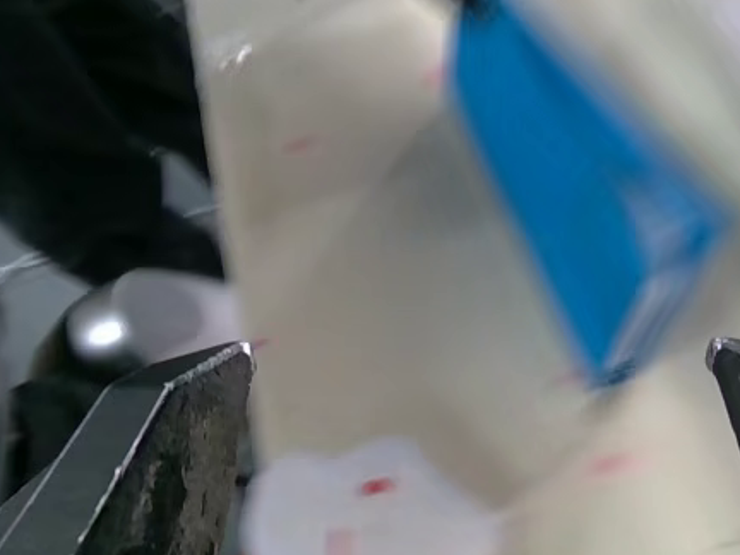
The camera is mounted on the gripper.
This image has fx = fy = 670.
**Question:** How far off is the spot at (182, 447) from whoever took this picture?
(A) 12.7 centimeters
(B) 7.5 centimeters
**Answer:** B

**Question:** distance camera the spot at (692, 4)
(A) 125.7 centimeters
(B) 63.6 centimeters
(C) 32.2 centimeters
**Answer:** C

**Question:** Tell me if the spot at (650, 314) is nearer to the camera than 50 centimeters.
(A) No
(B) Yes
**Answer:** B

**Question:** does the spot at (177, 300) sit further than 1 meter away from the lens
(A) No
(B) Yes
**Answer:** A

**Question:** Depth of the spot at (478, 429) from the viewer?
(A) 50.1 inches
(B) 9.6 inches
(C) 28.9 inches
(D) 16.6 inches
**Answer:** B

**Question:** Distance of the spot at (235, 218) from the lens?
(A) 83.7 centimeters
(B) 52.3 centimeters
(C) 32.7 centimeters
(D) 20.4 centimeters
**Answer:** C

